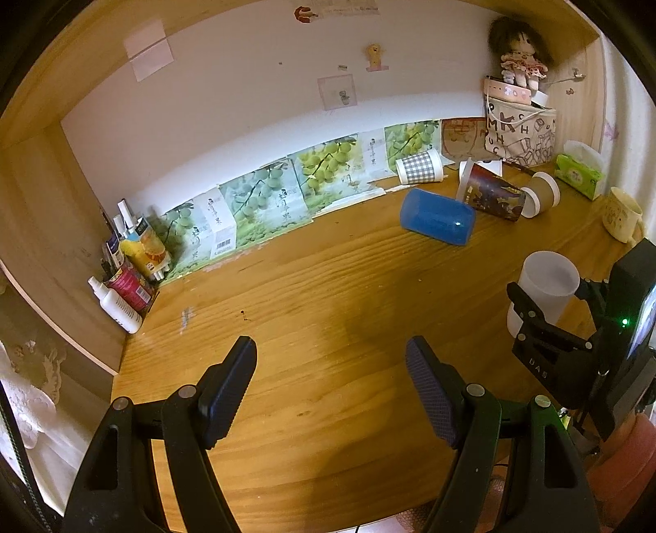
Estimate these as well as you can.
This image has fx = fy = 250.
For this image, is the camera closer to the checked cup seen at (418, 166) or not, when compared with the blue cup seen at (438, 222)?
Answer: no
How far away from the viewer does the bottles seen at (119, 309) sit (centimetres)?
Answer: 33.6 centimetres
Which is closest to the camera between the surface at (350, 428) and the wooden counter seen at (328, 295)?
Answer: the surface at (350, 428)
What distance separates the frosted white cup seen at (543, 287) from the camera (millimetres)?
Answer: 165 millimetres
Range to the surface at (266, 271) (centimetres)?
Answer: 39.4 centimetres
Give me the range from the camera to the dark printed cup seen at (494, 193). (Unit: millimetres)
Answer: 323 millimetres
